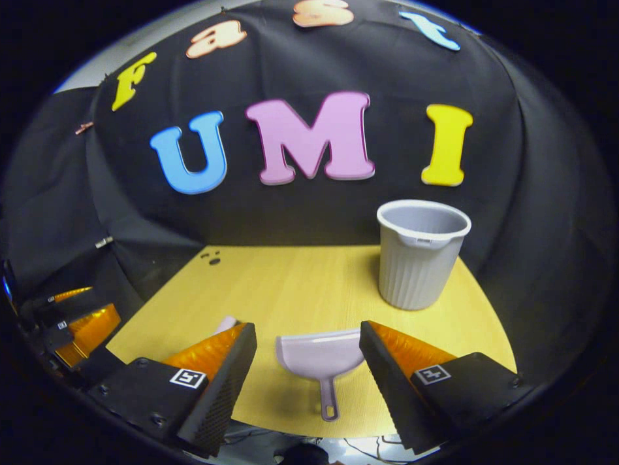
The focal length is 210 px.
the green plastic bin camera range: Green plastic bin not found.
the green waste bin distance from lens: Not in frame.
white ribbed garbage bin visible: True.
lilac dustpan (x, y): [322, 358]
